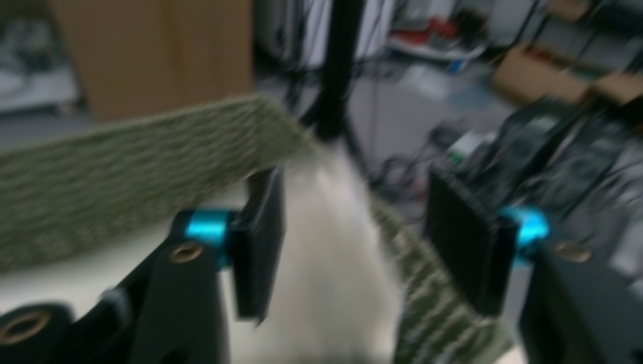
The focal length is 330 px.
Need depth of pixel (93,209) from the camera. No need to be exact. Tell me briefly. Pixel (93,209) has a depth from the camera of 0.3 m.
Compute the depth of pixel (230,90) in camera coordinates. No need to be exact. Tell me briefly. Looking through the camera, pixel (230,90) is about 1.8 m away.
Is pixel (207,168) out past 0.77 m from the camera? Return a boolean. False
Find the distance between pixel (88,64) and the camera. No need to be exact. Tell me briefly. From where the picture was taken, pixel (88,64) is about 1.3 m away.
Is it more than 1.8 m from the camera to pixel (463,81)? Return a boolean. True
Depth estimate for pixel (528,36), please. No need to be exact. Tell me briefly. The distance between the lens and pixel (528,36) is 2.5 m.
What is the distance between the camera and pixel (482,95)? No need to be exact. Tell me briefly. In this image, the depth of pixel (482,95) is roughly 2.2 m.
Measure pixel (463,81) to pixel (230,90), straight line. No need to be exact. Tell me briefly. Pixel (230,90) lies at a distance from pixel (463,81) of about 1.6 m.
